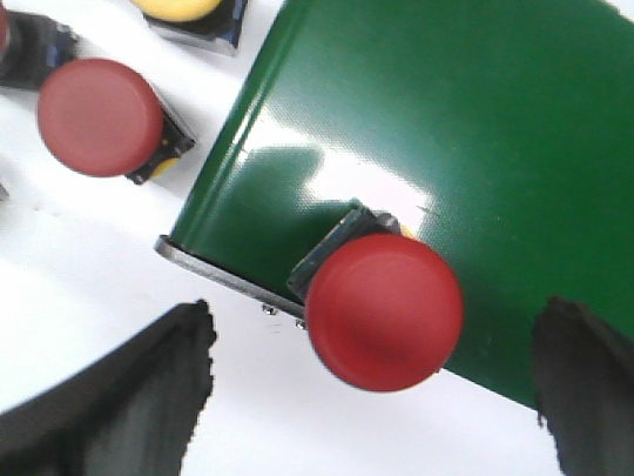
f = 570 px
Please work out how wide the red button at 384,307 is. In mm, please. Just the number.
41
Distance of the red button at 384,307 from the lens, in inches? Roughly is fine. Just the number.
6
